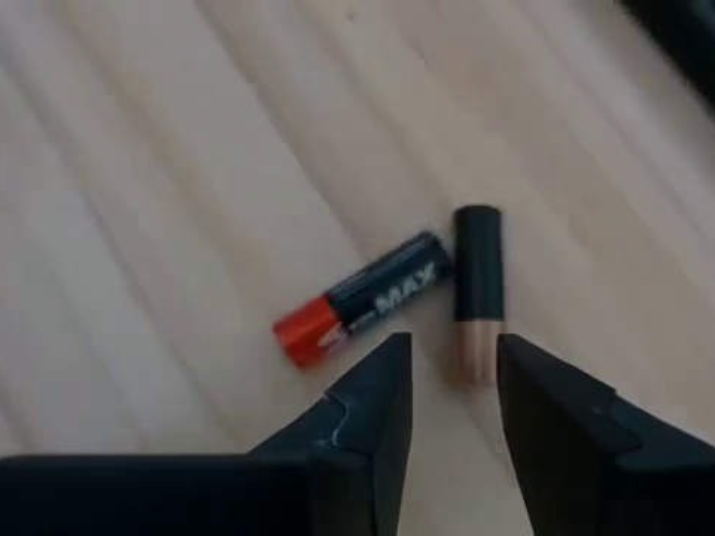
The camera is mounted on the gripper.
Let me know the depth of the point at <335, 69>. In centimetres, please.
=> Approximately 15.6 cm
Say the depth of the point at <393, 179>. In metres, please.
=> Approximately 0.147 m
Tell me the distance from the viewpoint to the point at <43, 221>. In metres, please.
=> Approximately 0.138 m
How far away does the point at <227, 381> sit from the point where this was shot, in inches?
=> Approximately 5.1 in
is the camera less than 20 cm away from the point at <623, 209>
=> Yes
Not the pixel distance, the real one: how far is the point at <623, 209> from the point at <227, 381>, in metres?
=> Approximately 0.131 m
